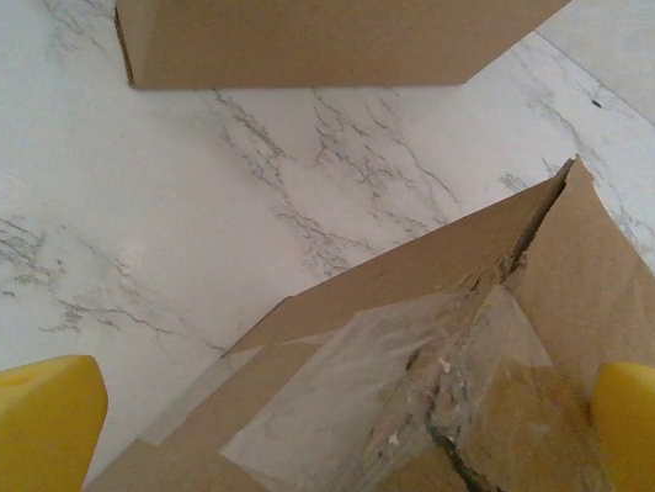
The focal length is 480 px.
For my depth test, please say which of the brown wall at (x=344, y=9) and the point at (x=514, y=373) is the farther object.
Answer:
the brown wall at (x=344, y=9)
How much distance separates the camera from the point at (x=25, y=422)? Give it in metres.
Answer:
0.076 metres
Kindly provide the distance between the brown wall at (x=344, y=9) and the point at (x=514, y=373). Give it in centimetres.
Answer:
18.4 centimetres
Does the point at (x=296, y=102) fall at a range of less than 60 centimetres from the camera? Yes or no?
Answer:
yes
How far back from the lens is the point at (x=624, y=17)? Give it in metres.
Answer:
0.378 metres
